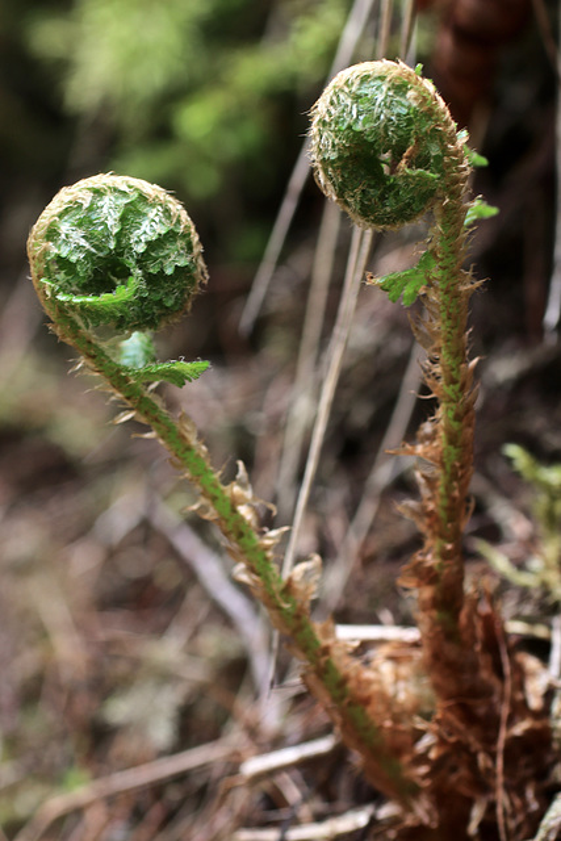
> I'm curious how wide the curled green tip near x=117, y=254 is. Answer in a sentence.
I'd estimate 1.2 inches.
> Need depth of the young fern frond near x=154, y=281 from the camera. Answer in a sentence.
The young fern frond near x=154, y=281 sits about 7.4 inches away.
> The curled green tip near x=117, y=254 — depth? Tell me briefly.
Roughly 7.3 inches.
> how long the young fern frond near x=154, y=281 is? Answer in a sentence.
It measures roughly 5.0 inches.
